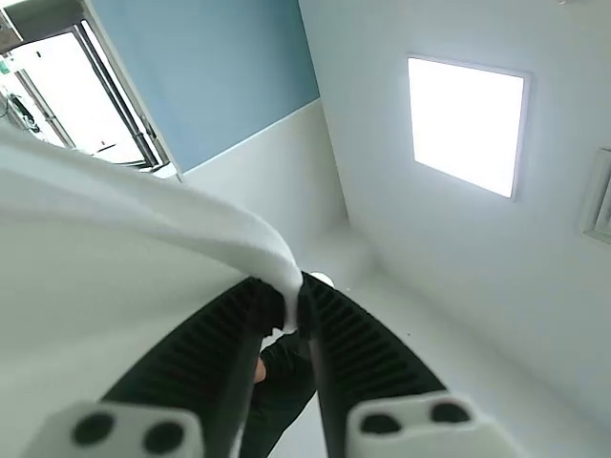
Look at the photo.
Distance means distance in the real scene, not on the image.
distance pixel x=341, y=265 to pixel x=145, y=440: 2.76 m
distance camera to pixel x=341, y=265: 2.81 m
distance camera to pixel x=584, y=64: 1.06 m
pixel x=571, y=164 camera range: 1.24 m
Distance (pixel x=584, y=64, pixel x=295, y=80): 1.26 m
